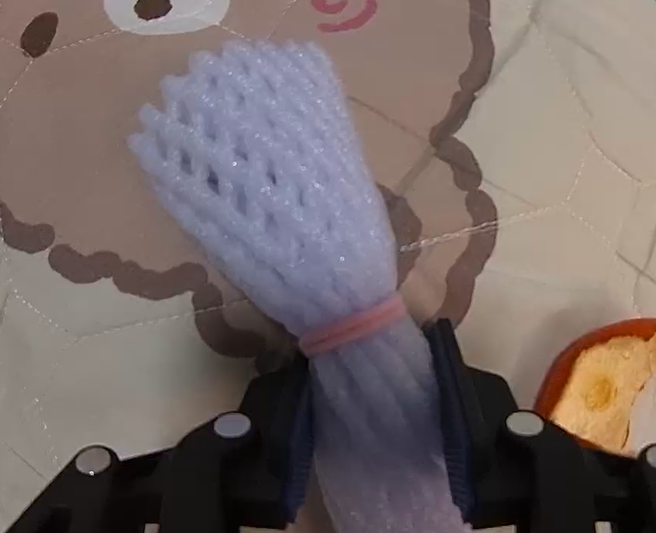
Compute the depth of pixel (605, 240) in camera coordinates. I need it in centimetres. 13.5 cm
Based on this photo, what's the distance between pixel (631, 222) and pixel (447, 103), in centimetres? 7.8 cm
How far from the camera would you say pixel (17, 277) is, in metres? 0.120 m
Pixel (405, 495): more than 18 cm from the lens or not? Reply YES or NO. NO
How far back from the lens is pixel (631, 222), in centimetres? 13.6 cm
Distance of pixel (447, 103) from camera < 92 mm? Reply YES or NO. NO
